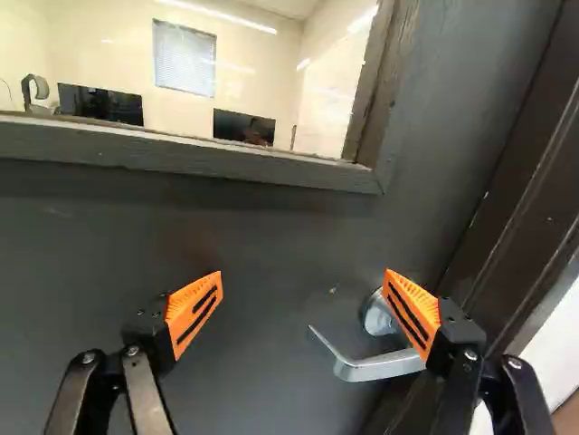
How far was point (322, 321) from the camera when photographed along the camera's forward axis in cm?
25.3

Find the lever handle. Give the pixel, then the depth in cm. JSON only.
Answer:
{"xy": [366, 370], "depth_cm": 19.2}

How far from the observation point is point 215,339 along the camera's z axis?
22.2cm

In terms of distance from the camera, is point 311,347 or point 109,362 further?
point 311,347

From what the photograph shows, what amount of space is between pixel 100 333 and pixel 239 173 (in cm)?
18.9

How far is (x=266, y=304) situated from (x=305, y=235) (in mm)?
85

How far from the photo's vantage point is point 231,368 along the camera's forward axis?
0.798 feet

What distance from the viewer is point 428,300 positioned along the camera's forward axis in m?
0.14

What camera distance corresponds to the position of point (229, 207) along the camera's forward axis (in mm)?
176

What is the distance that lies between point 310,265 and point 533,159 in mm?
235

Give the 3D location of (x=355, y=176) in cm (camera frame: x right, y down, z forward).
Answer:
(4.9, -4.4, 18.2)

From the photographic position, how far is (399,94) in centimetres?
16.9

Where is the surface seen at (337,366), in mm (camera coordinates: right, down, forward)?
(37, 125, 194)

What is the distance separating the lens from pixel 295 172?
16.8cm

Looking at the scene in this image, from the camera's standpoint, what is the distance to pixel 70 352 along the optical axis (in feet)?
0.61

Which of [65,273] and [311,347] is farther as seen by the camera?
[311,347]

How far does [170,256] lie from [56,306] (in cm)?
9.9
